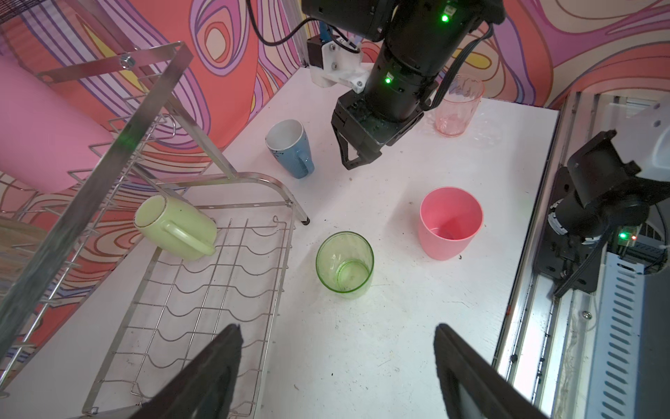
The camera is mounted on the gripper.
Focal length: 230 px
<question>Is the pale-green mug near (x=177, y=226) to the left of the fingers?</question>
<answer>Yes</answer>
<question>quick one: does the pale-green mug near (x=177, y=226) move right or left to get to the blue mug near (x=290, y=148)?</question>
<answer>Right</answer>
<question>Left or right: which lateral move takes the gripper away from the dish rack near (x=236, y=176)?</question>
<answer>Right</answer>
<question>If the blue mug near (x=290, y=148) were slid to the pale-green mug near (x=177, y=226), which way would it move in the image, down or up?</question>
<answer>Down</answer>
